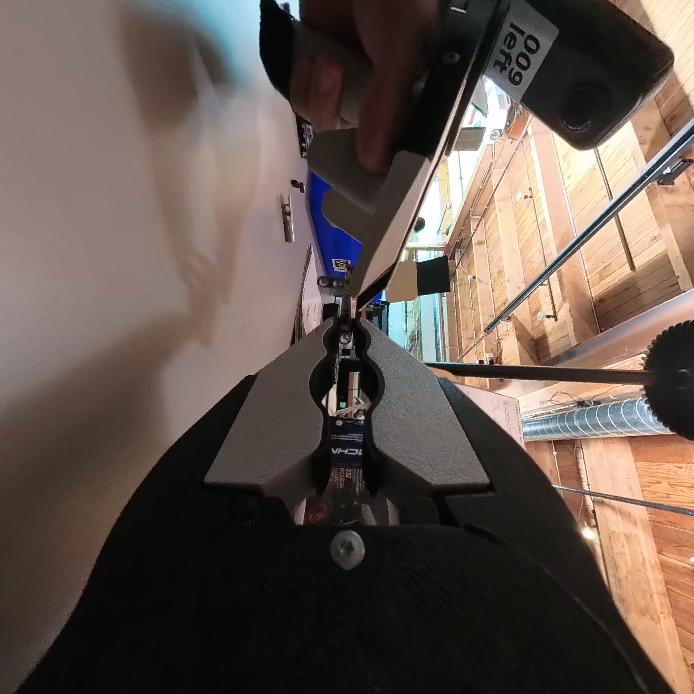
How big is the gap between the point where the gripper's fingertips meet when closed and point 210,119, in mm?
113

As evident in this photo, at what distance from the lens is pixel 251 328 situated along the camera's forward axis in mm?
192

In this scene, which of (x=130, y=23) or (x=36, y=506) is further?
(x=130, y=23)

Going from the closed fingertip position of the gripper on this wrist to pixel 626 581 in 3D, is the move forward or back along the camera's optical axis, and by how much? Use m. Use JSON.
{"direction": "forward", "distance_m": 2.430}

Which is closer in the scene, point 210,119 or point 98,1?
point 98,1

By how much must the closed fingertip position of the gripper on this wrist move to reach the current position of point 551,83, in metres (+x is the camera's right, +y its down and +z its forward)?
(0.107, -0.124, 0.000)

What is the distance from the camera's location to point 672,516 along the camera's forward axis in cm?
248.6

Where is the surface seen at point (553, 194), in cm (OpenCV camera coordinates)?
(289.4, -213.6, 407.2)

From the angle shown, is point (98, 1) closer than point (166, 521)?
No

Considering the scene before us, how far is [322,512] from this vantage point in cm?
39.2

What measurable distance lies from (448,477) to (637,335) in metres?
2.511

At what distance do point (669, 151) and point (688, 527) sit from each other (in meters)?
2.966

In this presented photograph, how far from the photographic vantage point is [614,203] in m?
2.672

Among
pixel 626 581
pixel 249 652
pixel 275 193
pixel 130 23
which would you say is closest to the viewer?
pixel 249 652

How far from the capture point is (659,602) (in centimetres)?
250.9

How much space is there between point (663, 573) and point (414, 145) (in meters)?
4.210

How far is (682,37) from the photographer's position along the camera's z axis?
256.6cm

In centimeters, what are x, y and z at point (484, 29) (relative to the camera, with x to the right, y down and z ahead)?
(5.4, -12.4, 11.4)

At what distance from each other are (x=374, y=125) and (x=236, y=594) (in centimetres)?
16.1

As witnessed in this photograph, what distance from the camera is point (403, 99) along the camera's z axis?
127 mm

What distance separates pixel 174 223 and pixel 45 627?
12.5cm

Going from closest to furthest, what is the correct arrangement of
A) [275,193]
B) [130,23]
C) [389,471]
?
[389,471], [130,23], [275,193]

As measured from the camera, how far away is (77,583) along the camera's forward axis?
3.13 inches

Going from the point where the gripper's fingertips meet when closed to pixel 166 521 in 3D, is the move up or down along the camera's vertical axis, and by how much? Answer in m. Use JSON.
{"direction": "down", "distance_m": 0.049}

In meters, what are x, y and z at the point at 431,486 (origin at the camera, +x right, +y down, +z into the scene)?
(0.018, 0.030, 0.063)

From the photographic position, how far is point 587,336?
3335mm
